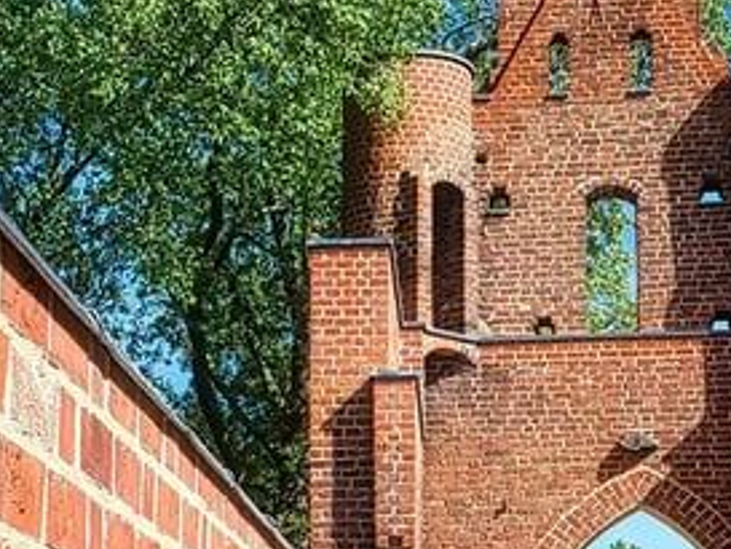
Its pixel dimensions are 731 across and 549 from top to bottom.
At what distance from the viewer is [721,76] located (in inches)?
962

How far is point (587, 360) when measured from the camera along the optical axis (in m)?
22.7

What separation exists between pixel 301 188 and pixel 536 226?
3.76 m

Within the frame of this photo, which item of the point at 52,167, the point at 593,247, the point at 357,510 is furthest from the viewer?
the point at 593,247

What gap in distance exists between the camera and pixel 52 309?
2180mm

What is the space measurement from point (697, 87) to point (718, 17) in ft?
22.1

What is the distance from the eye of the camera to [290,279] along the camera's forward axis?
91.6 ft

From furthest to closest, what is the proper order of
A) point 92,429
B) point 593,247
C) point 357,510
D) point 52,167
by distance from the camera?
point 593,247 > point 52,167 > point 357,510 > point 92,429

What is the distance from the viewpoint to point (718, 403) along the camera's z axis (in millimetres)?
22350

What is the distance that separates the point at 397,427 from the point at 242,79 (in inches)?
213

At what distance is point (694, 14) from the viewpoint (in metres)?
24.9

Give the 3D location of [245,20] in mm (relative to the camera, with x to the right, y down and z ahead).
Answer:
(-1450, -3059, 23255)

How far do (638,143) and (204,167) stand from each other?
5.60 m

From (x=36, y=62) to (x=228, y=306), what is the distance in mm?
5832

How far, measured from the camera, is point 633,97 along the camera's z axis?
80.7 ft

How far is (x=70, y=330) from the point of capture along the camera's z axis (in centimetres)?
228

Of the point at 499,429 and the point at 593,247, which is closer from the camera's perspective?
the point at 499,429

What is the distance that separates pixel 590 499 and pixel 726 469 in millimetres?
1622

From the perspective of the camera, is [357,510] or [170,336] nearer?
[357,510]

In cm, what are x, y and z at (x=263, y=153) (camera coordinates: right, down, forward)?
(-132, -157, 2508)

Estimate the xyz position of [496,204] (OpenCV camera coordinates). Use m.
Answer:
(1.67, -0.88, 24.36)

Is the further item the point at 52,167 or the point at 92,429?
the point at 52,167

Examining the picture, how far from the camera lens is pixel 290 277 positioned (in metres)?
28.0
